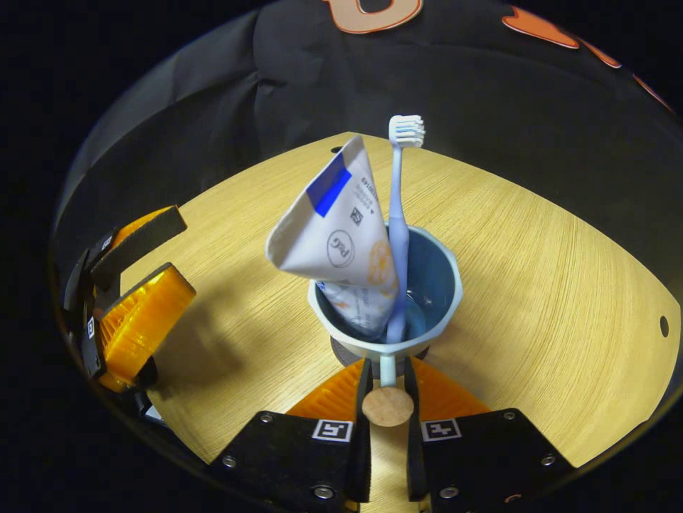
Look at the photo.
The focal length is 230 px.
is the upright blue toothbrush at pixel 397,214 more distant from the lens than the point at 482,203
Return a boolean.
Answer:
false
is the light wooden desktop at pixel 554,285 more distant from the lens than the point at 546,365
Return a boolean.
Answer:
true
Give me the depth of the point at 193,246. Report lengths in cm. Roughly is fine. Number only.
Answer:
37
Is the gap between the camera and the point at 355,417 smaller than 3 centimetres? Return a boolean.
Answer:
false
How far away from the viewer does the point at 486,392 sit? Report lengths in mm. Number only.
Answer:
137
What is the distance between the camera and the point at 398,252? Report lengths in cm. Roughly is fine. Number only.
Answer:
13
